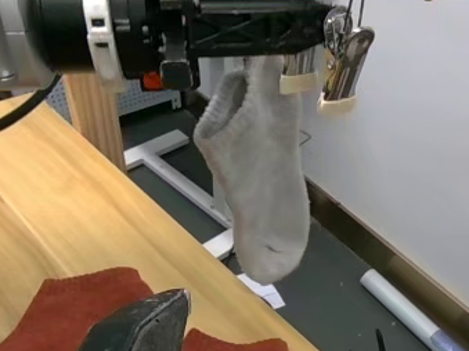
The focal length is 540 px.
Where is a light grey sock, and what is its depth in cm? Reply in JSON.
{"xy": [248, 126], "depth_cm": 29.7}
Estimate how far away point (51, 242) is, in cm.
43.1
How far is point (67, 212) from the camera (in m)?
0.458
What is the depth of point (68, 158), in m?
0.513
